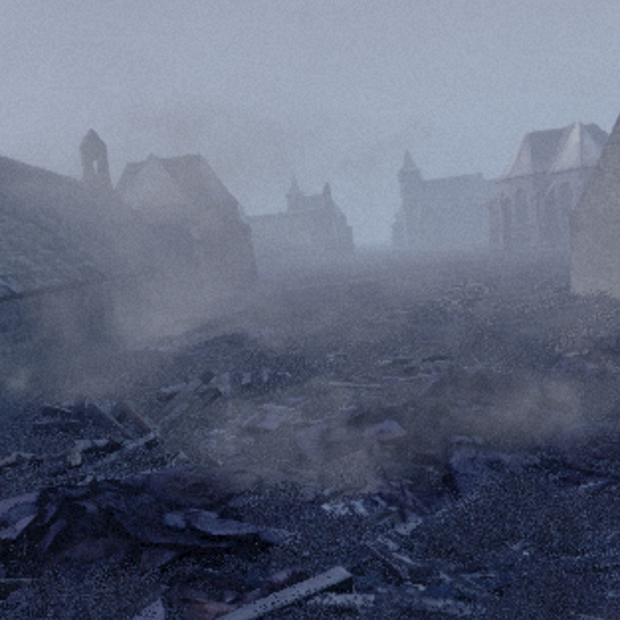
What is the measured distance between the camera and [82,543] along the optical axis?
234 inches

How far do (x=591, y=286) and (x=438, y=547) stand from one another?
2273cm

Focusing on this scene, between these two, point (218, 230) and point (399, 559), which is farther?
point (218, 230)

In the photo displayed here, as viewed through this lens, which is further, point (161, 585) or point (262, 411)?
point (262, 411)

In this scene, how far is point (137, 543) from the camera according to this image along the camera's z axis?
5911 millimetres

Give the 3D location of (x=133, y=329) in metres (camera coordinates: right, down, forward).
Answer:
(-7.48, 0.85, 25.78)

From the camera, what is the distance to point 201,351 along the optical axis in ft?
69.6

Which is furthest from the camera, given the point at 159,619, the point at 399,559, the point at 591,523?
the point at 591,523

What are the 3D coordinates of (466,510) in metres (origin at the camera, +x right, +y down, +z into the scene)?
(1.54, 2.08, 6.87)

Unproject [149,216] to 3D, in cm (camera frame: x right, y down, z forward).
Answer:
(-1345, -767, 5138)

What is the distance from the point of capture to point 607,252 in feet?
83.9

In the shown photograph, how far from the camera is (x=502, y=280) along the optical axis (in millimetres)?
38129

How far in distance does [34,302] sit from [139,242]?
64.3 feet

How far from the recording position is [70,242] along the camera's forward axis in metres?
22.8

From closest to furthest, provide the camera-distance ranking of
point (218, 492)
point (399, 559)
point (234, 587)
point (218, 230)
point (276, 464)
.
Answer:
point (234, 587) → point (399, 559) → point (218, 492) → point (276, 464) → point (218, 230)

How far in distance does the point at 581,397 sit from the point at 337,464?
4.90 metres

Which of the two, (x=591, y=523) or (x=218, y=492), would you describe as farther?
(x=218, y=492)

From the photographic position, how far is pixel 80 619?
5.13 m

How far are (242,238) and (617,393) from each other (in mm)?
46767

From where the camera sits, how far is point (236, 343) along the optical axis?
21.6 metres

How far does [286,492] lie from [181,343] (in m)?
15.5

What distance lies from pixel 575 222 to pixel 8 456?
24.1 m

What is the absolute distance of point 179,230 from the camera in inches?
2033
